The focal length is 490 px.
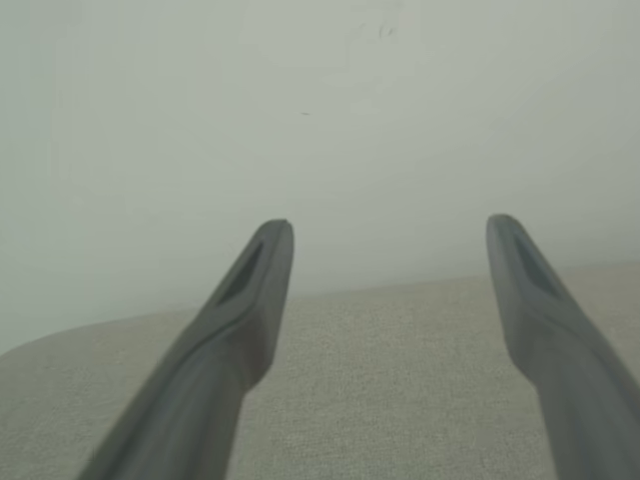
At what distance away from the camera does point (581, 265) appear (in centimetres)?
67.3

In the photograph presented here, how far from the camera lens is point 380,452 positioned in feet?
1.015

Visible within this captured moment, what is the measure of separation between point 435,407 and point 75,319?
60.0cm

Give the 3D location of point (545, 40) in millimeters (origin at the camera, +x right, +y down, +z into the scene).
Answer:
(280, -250, 558)

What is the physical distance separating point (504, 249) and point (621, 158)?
0.654m

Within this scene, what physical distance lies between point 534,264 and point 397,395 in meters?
0.289

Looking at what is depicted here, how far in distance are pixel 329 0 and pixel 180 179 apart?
293 millimetres

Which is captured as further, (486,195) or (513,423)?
(486,195)

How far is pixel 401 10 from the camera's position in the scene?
560mm

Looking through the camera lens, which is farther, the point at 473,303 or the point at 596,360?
the point at 473,303

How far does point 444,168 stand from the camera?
632mm

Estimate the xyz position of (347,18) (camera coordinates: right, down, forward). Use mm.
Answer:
(32, -264, 570)

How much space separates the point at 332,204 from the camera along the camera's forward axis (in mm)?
664

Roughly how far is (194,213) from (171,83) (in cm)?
16.9

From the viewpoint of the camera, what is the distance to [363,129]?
2.037ft

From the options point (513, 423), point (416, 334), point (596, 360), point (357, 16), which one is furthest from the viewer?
point (357, 16)

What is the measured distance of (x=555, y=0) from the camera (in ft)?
1.764

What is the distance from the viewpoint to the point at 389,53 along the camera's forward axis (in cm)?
58.1

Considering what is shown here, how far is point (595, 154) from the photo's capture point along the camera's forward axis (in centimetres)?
61.0

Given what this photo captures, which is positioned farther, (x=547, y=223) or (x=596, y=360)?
(x=547, y=223)

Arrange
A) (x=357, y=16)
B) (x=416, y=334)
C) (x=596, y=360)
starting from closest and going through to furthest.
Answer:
(x=596, y=360) < (x=416, y=334) < (x=357, y=16)

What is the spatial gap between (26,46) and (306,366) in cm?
50.7

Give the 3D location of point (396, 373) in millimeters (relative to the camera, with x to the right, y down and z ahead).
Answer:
(59, 100, 376)
